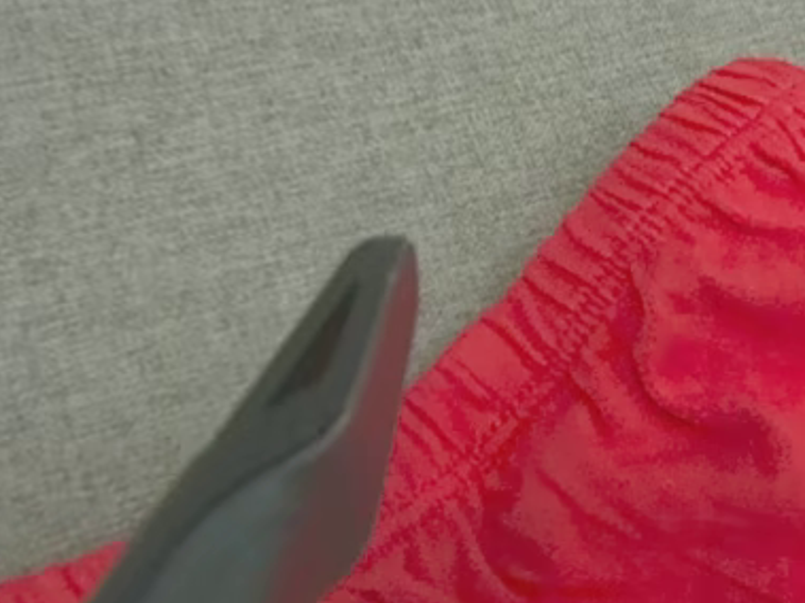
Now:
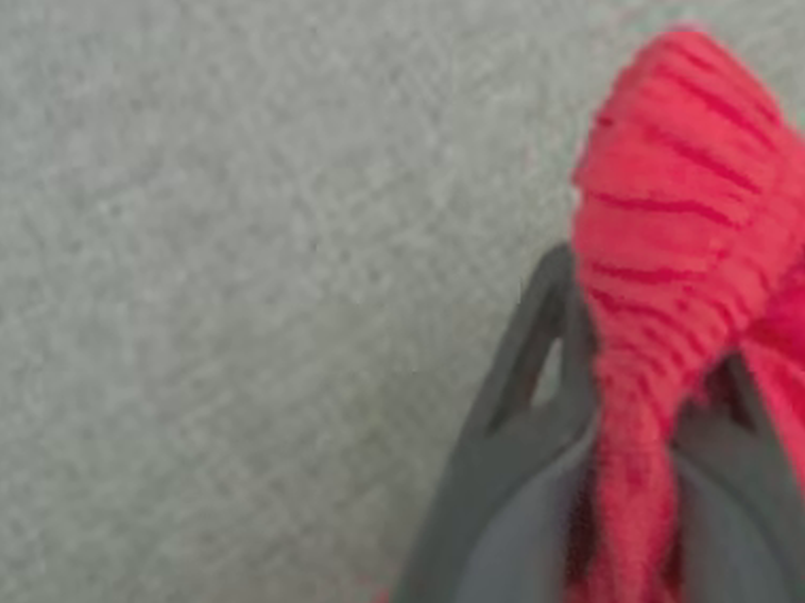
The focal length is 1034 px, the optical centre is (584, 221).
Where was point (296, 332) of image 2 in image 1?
[717, 20]
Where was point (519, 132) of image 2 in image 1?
out of view
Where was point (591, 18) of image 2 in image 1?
out of view
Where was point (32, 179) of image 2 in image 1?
out of view
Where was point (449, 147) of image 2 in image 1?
out of view
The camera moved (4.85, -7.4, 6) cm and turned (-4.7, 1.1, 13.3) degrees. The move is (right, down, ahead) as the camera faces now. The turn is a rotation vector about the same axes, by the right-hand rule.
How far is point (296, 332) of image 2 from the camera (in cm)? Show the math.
Match in image 1: (717, 20)
Lens distortion: small
Corrected for the turn = (717, 20) rotated by (4.7, -1.1, -13.3) degrees = (639, -92)
Disparity in y = -92 - 332 = -424 px
Pixels from centre = -92 - 221 = -313 px
Depth = (focal length × move down - pixels from centre × move ahead) / disparity = (1034 × (-7.4) - (-313) × 6) / (-424) = (-7651.6 - (-1878)) / (-424) = -5773.6 / (-424) = 13.6 cm
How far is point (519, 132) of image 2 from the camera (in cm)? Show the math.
Match in image 1: out of view, so can't triangulate
Depth by eye ≈ 15.5 cm
